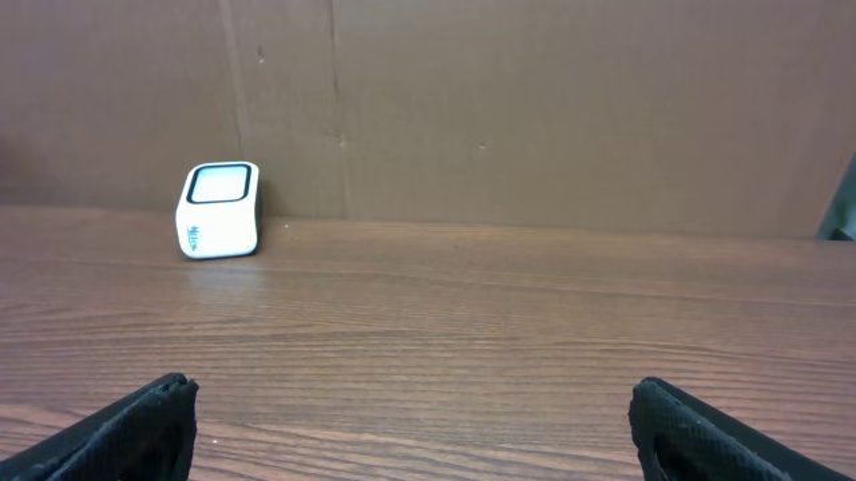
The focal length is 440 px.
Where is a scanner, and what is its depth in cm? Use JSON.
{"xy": [220, 209], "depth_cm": 51.5}
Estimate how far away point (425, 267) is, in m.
0.52
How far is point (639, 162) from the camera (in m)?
0.57
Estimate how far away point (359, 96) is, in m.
0.57
